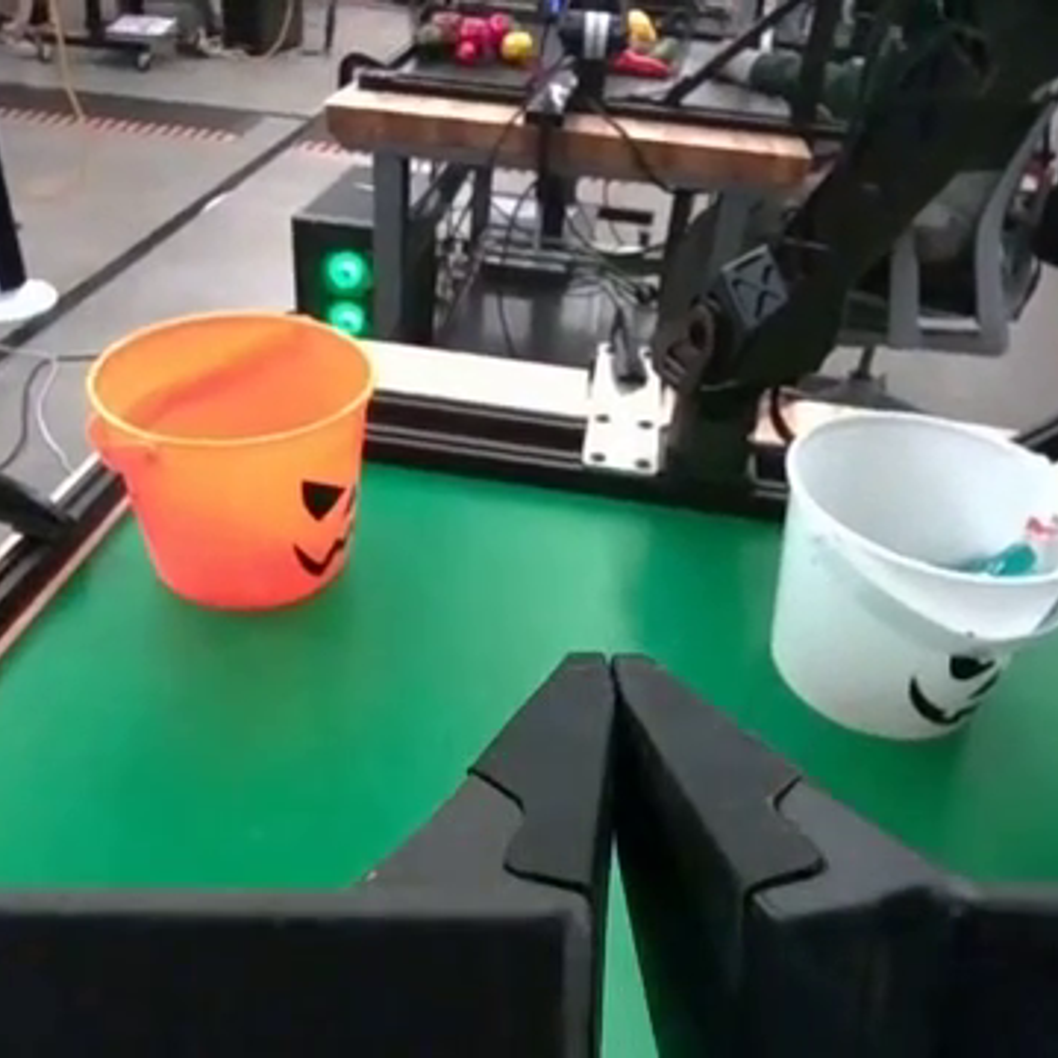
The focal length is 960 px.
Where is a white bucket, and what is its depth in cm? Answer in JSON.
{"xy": [924, 603], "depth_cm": 40.9}
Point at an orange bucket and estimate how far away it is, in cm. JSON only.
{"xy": [239, 456], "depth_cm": 44.1}
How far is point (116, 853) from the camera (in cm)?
39.0
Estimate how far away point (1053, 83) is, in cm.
39.0
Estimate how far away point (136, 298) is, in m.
2.811
